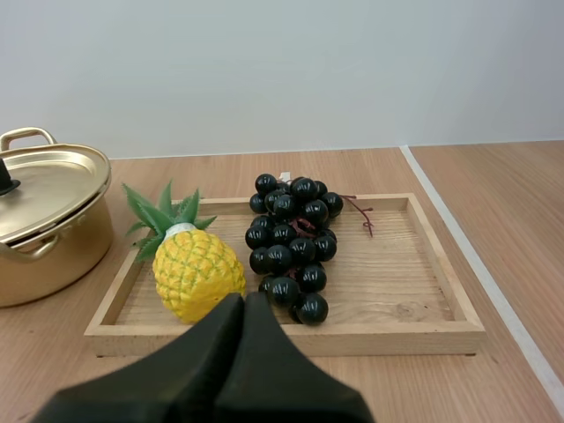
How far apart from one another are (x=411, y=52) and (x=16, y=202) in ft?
1.402

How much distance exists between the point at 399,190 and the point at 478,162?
0.128 meters

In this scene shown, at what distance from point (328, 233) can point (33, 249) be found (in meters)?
0.223

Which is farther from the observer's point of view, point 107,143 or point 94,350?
point 107,143

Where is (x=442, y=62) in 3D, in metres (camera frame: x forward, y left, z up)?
(0.408, -0.191, 0.184)

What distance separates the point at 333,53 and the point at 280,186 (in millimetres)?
196

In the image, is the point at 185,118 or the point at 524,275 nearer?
the point at 524,275

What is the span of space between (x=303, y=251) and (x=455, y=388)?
0.128m

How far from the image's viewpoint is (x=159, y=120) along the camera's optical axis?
1.493ft

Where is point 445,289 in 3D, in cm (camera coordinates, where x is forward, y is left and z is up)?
(25.3, -12.0, -5.6)

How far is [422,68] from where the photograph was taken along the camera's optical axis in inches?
16.23

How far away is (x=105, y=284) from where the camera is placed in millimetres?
294

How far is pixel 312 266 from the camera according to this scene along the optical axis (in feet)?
0.798

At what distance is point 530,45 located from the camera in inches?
15.58

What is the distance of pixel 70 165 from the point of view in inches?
13.07

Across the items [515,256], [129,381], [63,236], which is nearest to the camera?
[129,381]

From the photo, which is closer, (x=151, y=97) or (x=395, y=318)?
(x=395, y=318)

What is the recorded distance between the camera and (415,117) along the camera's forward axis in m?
0.450

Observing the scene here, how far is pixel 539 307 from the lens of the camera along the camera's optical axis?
0.252 metres

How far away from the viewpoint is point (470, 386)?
0.209m

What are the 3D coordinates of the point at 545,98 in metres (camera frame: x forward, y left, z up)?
(0.432, -0.334, 0.149)

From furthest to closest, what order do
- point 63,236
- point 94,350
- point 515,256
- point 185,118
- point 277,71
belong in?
point 185,118 > point 277,71 > point 515,256 > point 63,236 > point 94,350

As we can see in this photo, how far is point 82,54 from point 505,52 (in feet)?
1.654
